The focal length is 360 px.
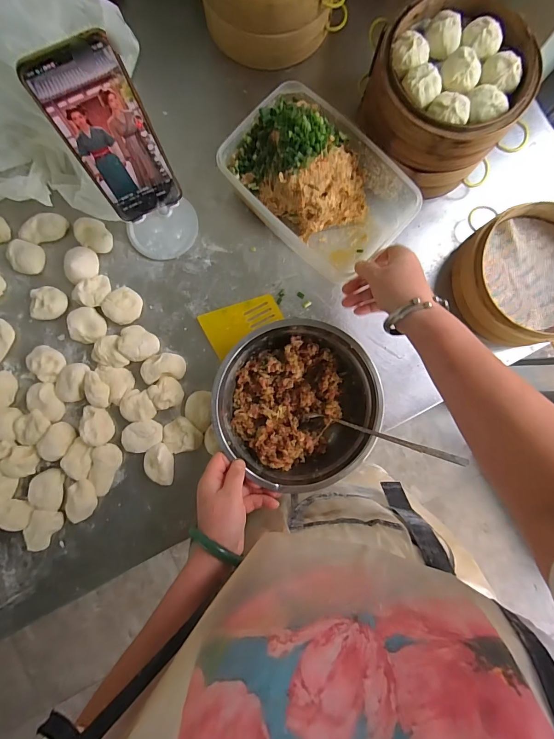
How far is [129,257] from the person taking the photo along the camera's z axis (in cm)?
49.3

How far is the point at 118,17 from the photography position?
1.457 feet

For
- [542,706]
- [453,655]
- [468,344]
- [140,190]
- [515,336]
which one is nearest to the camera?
[542,706]

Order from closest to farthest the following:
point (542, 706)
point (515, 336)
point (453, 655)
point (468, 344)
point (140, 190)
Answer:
point (542, 706) < point (453, 655) < point (468, 344) < point (140, 190) < point (515, 336)

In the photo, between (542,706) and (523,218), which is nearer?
(542,706)

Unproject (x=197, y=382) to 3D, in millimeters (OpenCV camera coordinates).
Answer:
(-108, 17, 486)

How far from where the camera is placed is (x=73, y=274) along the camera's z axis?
0.470m

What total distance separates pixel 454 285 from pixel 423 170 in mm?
154

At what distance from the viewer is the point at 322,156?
0.408m

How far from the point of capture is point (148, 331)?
0.482 meters

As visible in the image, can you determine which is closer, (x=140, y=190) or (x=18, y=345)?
(x=140, y=190)

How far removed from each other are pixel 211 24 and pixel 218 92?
0.075 metres

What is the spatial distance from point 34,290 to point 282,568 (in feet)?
1.508

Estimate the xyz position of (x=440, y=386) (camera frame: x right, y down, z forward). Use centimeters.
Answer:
(15.9, 1.7, 34.5)

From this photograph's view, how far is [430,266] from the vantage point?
0.501 m

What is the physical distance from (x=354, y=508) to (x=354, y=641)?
9.19 inches

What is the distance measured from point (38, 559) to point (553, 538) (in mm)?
568

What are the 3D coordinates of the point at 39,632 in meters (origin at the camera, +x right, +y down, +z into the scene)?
(-0.792, 0.879, 1.188)

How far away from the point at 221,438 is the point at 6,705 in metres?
1.567

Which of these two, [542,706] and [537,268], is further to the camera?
[537,268]

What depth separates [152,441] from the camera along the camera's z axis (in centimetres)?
45.9

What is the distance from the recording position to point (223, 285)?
1.622 feet

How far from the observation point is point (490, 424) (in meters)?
0.300
